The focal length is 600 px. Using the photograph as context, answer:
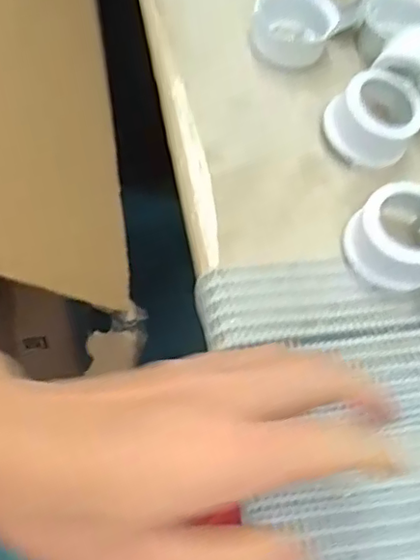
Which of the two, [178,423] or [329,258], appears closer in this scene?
[178,423]

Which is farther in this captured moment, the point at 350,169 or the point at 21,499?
the point at 350,169

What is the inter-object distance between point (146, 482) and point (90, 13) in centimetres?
75.8

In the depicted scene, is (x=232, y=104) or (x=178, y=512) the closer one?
(x=178, y=512)

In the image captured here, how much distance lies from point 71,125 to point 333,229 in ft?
2.244

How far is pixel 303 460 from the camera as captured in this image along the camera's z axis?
0.181m

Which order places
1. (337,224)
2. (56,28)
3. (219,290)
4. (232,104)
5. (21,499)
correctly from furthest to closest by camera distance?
(56,28), (232,104), (337,224), (219,290), (21,499)

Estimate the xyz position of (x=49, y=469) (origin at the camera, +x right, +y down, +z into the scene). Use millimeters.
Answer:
(-45, 53, 164)

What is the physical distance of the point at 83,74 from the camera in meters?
0.863

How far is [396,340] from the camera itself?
12.10 inches

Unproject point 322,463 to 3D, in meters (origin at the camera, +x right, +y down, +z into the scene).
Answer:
(0.035, 0.058, 0.186)

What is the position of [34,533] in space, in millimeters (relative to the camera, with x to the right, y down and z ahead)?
(-50, 72, 165)

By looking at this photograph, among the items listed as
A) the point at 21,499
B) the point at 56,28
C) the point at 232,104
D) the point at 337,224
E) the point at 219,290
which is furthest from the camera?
the point at 56,28

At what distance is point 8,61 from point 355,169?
61.3cm

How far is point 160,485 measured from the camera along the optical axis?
0.550 feet

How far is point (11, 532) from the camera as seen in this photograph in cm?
16.4

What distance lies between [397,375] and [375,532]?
3.06 inches

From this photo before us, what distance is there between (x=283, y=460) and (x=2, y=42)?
76.1cm

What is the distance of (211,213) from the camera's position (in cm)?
33.0

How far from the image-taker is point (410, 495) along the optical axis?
0.267m

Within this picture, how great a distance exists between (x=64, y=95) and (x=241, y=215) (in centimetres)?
63.6

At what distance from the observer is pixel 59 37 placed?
80.7cm

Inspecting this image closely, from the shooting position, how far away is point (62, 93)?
879mm
